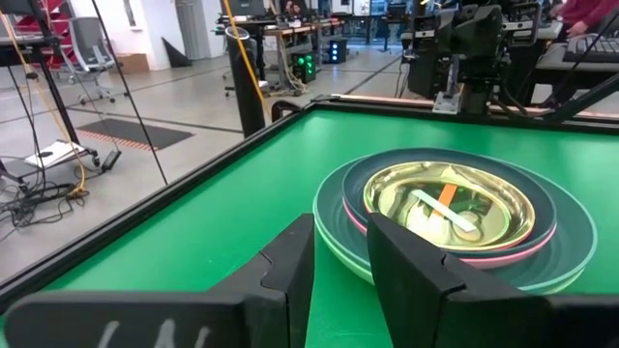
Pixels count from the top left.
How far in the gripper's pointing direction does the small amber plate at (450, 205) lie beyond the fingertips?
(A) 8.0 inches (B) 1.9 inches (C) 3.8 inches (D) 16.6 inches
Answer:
A
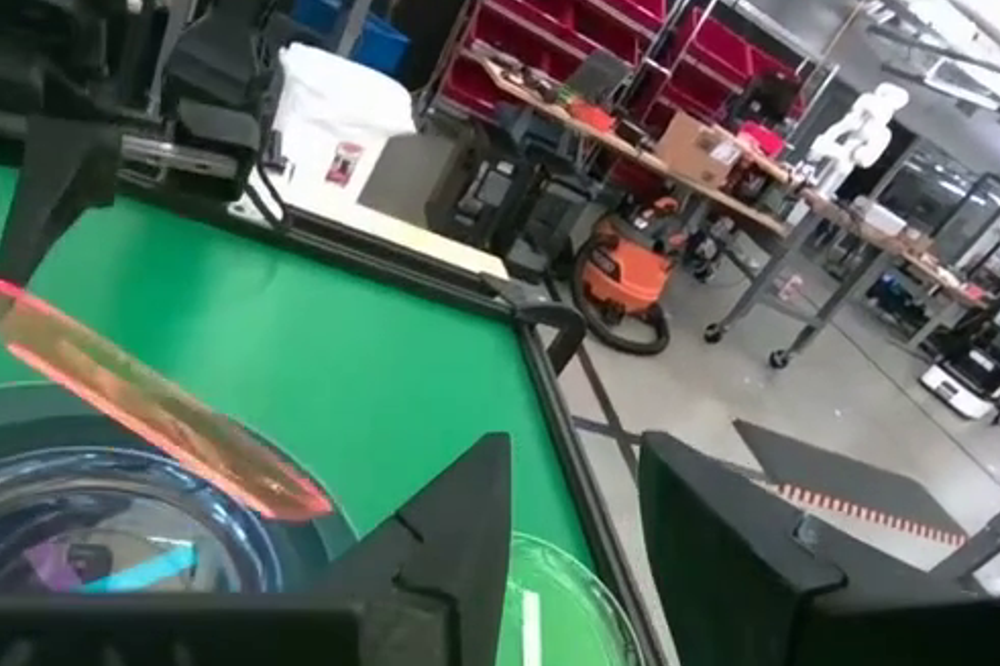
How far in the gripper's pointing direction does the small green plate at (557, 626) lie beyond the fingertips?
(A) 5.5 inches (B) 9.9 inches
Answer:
B
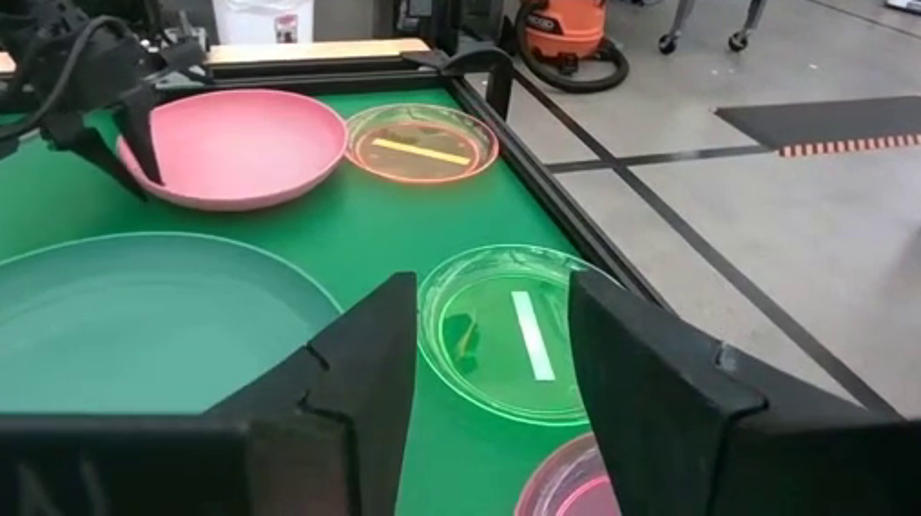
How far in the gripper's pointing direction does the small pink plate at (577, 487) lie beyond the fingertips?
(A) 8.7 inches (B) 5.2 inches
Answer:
B
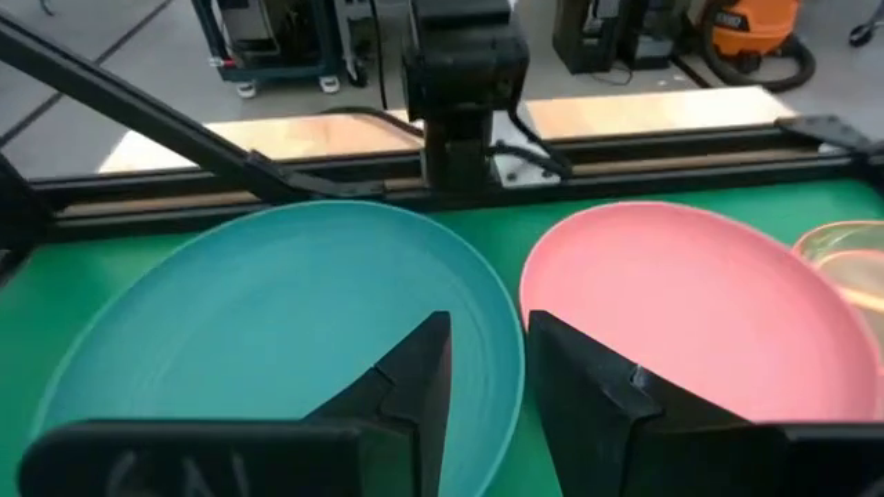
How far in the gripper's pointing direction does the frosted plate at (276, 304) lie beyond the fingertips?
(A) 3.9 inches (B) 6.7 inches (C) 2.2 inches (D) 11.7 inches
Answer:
B
